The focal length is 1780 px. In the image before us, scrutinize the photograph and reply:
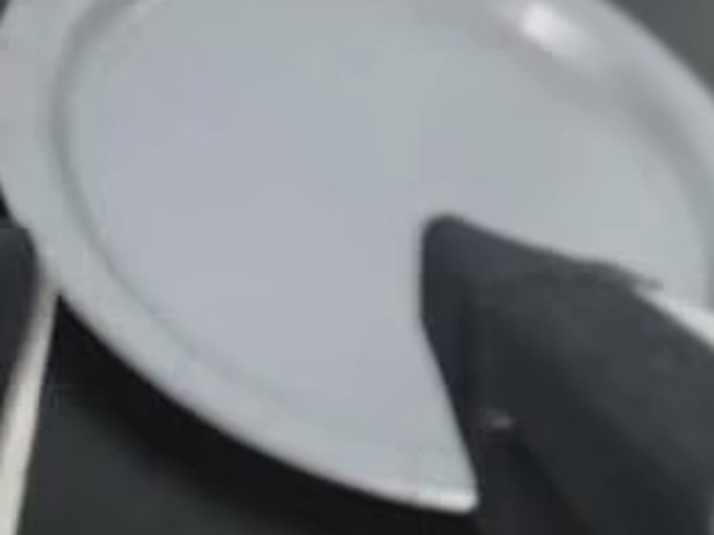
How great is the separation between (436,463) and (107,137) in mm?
144

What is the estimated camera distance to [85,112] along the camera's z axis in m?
0.535

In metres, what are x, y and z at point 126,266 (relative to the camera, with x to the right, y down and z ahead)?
(-0.065, 0.000, 0.499)

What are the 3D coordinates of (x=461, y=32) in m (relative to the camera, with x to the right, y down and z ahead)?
(0.036, -0.082, 0.618)

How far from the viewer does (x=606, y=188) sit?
585 mm

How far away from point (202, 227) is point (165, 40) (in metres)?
0.080

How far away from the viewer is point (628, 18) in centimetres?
65.8

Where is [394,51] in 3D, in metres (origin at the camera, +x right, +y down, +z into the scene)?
(0.013, -0.073, 0.599)

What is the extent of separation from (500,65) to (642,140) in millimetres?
54

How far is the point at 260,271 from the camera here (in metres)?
0.513

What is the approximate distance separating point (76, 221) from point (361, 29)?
5.90 inches

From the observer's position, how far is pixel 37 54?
1.732 ft

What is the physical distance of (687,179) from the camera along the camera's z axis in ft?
1.964

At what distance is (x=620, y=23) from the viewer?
63.0cm

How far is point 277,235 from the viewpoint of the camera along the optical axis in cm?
52.4

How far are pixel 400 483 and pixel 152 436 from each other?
66mm

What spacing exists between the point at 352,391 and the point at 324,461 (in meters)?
0.037

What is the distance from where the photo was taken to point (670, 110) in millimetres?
612
